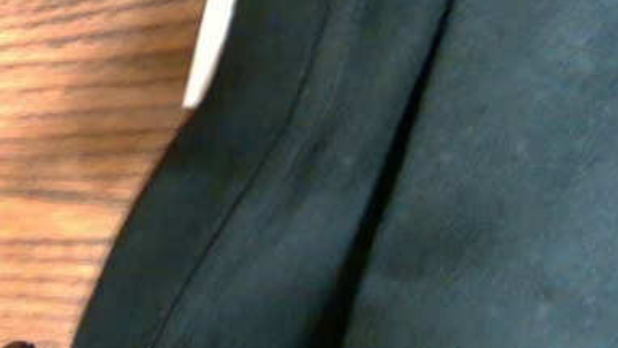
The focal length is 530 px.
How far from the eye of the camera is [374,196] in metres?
0.123

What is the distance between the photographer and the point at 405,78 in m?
0.116

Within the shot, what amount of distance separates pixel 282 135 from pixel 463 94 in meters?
0.039

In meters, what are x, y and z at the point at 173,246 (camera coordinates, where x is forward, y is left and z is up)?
(0.121, 0.032, -0.017)

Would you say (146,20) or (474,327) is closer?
(146,20)

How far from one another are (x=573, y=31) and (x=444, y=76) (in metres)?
0.026

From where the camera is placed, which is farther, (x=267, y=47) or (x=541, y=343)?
(x=541, y=343)

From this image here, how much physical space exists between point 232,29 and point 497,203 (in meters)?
0.070

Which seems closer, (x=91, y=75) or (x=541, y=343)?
(x=91, y=75)

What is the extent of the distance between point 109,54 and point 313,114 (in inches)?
1.84

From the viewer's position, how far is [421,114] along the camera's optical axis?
119mm

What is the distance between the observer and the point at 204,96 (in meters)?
0.115

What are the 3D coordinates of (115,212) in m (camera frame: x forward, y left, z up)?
(0.121, 0.046, -0.009)

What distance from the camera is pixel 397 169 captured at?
122mm

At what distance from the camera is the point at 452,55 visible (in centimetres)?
11.6

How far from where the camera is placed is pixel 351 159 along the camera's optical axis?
120 mm

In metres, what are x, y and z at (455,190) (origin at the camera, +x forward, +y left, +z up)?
(0.123, -0.032, -0.004)

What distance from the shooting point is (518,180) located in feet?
0.403

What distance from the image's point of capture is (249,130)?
0.115 m

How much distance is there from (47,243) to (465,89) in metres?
0.103

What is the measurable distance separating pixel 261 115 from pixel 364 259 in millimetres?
42
